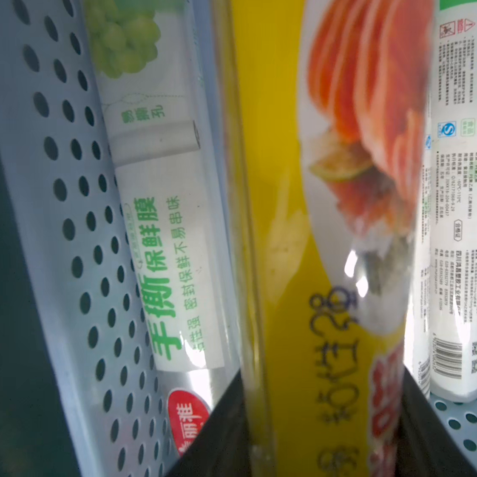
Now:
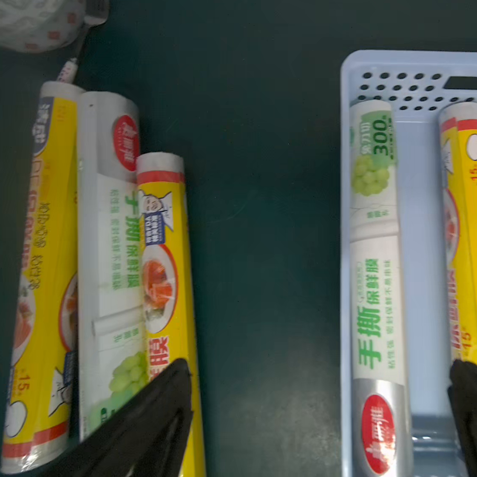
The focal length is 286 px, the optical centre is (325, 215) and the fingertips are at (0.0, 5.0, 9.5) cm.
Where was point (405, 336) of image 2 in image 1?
[221, 302]
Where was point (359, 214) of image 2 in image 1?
[109, 115]
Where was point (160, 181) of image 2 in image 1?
out of view
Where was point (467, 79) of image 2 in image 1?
out of view
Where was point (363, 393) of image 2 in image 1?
[163, 388]
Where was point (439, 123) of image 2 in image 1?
out of view
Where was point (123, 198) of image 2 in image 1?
out of view
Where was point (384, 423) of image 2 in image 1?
[196, 419]
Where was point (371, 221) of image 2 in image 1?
[131, 129]
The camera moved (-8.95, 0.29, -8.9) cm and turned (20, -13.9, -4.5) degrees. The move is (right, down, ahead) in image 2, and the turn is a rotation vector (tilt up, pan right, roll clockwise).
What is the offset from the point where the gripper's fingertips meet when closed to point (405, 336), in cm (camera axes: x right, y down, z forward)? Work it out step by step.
Match in image 1: (221, 302)
Lens distortion: small
With the camera's turn undone = (221, 302) rotated by (-20, 13.9, 4.5) degrees = (272, 412)
Parallax in x = 272 - 405 = -133 px
Pixels from centre = 272 - 325 = -53 px
Depth = (focal length * move right - pixels from centre * move ahead) / parallax = (286 * (-8.95) - (-53) * (-8.9)) / (-133) = (-2559.7 - 471.7) / (-133) = -3031.4 / (-133) = 22.8 cm
Right of the camera ≈ 6.4 cm
Down from the camera ≈ 9.0 cm
From the fingertips = (right, down, depth) - fingertips = (6.4, 9.0, 22.8) - (0.0, 5.0, 9.5) = (6.4, 4.0, 13.3) cm
Between the fingers? no
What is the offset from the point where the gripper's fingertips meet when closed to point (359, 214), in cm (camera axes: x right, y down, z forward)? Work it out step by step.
Match in image 1: (109, 115)
Lens distortion: small
With the camera's turn undone = (109, 115) rotated by (-20, 13.9, 4.5) degrees = (215, 214)
Parallax in x = 215 - 359 = -144 px
Pixels from centre = 215 - 325 = -110 px
Depth = (focal length * move right - pixels from centre * move ahead) / parallax = (286 * (-8.95) - (-110) * (-8.9)) / (-144) = (-2559.7 - 979) / (-144) = -3538.7 / (-144) = 24.6 cm
Right of the camera = (x - centre x) * depth / focal length = (359 - 325) * 24.6 / 286 = 2.9 cm
Down from the camera = (y - centre y) * depth / focal length = (214 - 215) * 24.6 / 286 = -0.1 cm
From the fingertips = (right, down, depth) - fingertips = (2.9, -0.1, 24.6) - (0.0, 5.0, 9.5) = (2.9, -5.1, 15.1) cm
Between the fingers? no
